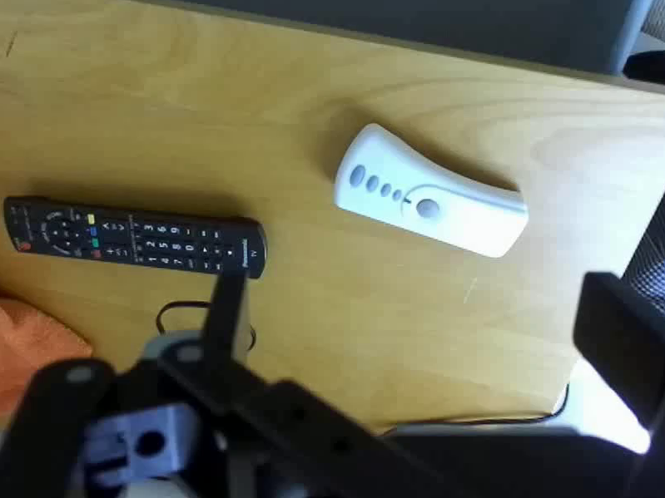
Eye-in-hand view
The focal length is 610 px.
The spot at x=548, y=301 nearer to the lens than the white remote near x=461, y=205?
no
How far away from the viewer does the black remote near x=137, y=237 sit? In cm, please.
46.5 cm
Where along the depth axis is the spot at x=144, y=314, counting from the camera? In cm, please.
54.1 cm
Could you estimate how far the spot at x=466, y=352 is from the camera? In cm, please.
51.9 cm
